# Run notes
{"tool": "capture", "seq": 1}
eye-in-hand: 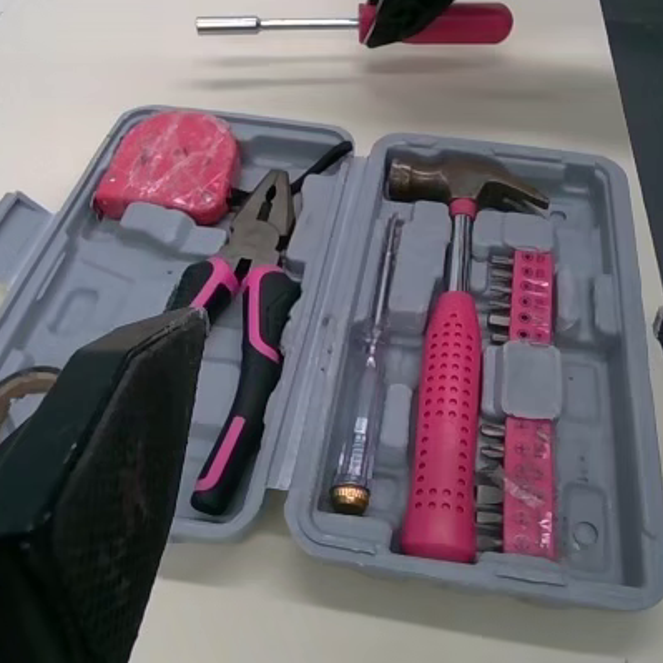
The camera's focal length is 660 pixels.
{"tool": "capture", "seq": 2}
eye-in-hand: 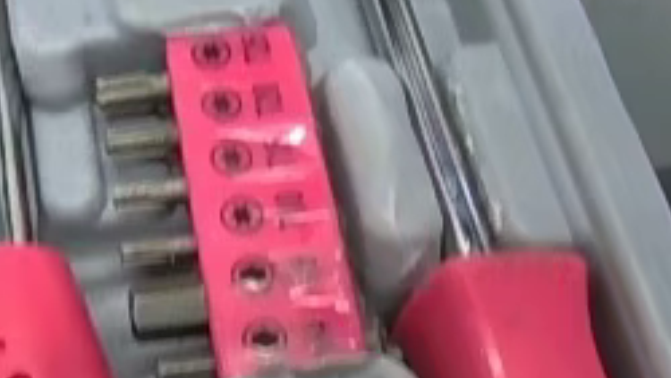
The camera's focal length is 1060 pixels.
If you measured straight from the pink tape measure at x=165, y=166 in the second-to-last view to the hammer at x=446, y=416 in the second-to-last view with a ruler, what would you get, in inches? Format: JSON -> {"estimate_in": 6.7}
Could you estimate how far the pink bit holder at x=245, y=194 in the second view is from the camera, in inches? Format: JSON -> {"estimate_in": 4.6}
